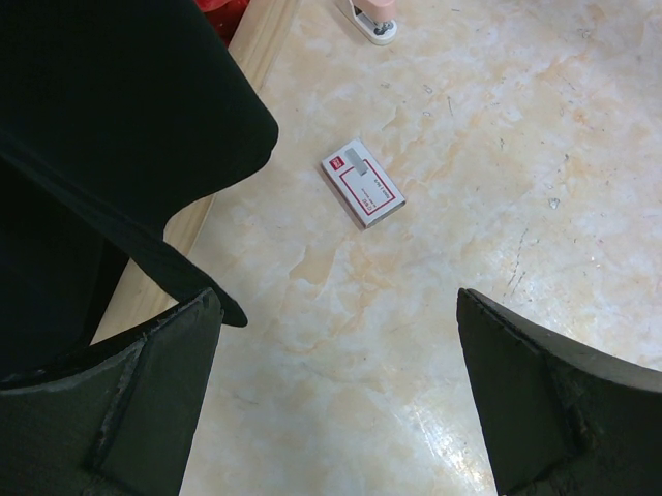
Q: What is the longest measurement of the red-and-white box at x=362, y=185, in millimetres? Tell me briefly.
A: About 70 mm.
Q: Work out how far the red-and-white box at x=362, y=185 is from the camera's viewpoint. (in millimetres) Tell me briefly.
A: Around 327 mm.
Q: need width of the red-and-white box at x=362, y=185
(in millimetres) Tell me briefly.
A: Probably around 40 mm.
